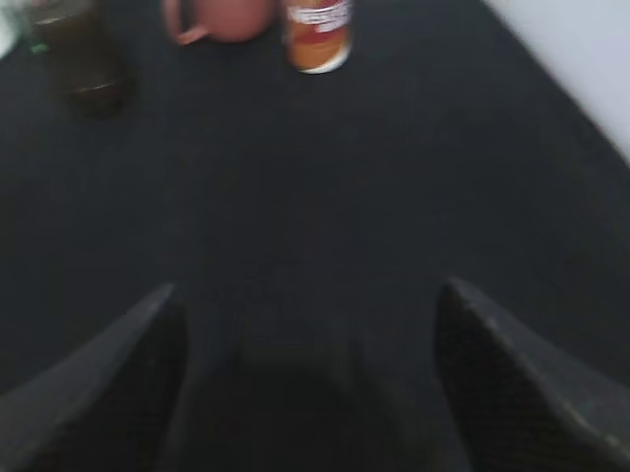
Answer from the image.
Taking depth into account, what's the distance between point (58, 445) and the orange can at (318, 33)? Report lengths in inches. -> Approx. 15.0in.
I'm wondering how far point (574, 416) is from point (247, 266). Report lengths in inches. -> Approx. 10.4in.
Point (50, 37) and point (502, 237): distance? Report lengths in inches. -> Approx. 12.9in.
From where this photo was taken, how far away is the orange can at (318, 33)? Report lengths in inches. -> Approx. 15.6in.
